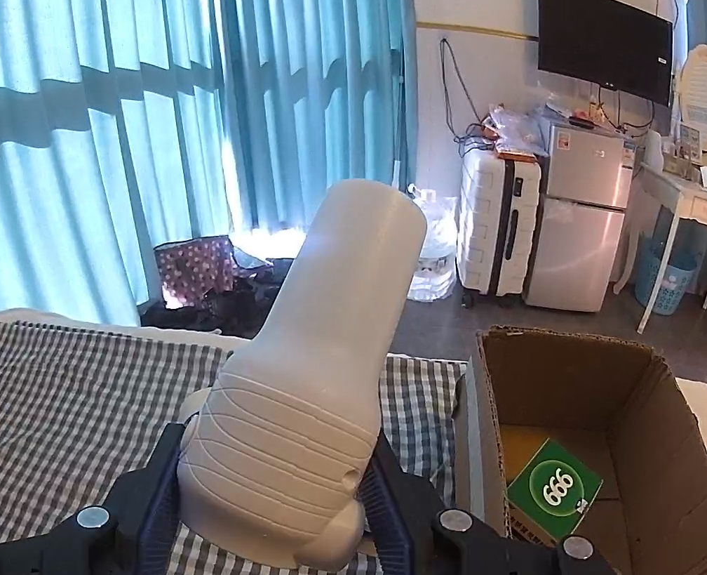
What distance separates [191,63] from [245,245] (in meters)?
0.971

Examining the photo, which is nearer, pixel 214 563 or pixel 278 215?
pixel 214 563

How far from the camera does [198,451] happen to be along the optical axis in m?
0.084

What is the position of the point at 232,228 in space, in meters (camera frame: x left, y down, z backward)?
(0.640, -0.323, -2.248)

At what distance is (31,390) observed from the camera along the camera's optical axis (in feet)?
1.645

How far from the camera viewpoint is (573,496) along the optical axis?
0.317m

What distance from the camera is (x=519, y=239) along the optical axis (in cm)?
166.7

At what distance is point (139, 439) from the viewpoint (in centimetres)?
45.6

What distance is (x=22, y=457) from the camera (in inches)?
15.84

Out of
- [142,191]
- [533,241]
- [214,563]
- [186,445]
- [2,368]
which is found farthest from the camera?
[533,241]

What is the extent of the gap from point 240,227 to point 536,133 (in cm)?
155.6

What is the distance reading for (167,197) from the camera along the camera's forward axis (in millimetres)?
1685

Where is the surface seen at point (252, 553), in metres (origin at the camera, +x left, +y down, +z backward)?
(0.021, 0.059, -0.081)

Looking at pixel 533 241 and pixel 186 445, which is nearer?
pixel 186 445

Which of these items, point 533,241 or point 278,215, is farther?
point 278,215

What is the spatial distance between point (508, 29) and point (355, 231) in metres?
2.008

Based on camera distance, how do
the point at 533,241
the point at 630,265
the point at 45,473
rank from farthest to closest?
1. the point at 630,265
2. the point at 533,241
3. the point at 45,473

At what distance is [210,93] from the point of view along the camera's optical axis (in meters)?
1.837

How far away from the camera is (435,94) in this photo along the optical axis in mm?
1817

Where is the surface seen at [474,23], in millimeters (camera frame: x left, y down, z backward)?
(-585, -1164, -1618)

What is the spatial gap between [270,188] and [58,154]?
4.369ft

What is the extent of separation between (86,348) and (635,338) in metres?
2.038

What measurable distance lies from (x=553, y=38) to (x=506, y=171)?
71.4 centimetres
